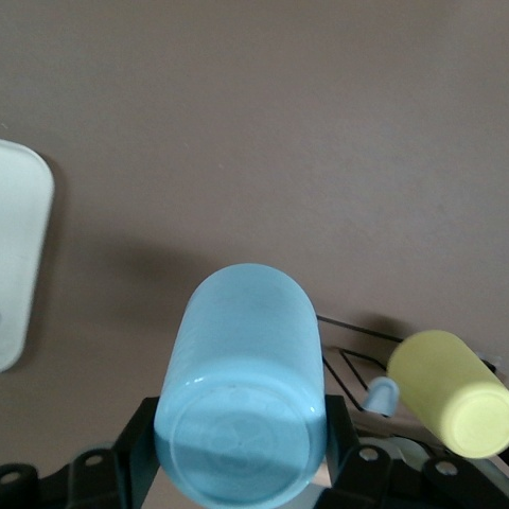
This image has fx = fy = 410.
In terms of distance to the camera, between the light blue cup at (240, 423) and the yellow cup at (459, 400) the larger belongs to the yellow cup.
The yellow cup at (459, 400) has a width of 2.4 in.
